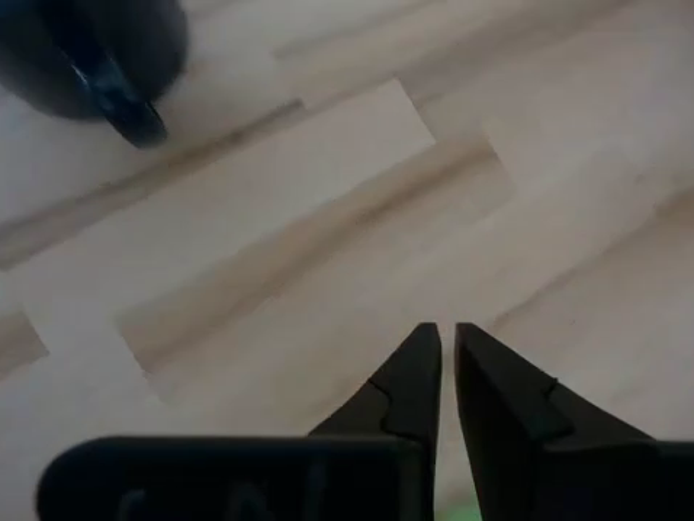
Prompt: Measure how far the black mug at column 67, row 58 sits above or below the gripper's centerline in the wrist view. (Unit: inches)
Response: 3 inches up

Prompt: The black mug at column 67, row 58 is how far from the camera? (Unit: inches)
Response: Approximately 6 inches

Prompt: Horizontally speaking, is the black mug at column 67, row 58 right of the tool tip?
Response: No

